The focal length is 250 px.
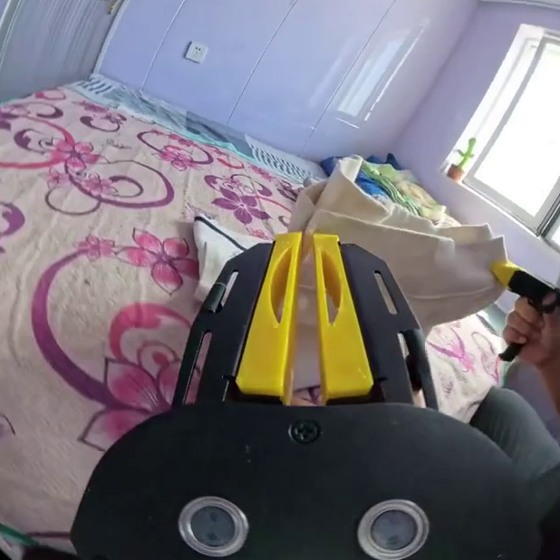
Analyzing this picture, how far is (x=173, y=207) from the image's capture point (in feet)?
1.89

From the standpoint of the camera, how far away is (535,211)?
1210mm

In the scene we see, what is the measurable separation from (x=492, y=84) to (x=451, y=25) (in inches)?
29.59

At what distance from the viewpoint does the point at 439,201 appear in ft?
5.92

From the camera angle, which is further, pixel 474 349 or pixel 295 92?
pixel 295 92

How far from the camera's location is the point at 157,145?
788 millimetres

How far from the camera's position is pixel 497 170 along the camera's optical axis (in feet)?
4.68

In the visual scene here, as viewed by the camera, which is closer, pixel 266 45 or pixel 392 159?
pixel 266 45

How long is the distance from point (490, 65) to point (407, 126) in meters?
1.06

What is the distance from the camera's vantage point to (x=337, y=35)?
4.215 feet

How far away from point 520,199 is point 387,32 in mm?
1744

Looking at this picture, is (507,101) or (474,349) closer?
(474,349)

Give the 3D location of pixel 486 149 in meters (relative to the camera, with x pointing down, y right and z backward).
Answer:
(-1.019, 1.703, -1.467)

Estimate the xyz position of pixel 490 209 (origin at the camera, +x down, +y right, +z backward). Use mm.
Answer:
(-470, 1578, -1441)

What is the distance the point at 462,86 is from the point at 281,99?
171.1cm

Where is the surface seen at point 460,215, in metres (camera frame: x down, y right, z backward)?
(-0.471, 1.433, -1.648)

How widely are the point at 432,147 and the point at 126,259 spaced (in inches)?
96.71

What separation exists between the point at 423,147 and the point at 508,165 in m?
0.82

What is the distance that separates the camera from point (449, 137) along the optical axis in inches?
65.81

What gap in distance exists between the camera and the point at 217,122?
159.2cm

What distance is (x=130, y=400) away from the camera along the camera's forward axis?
241 millimetres
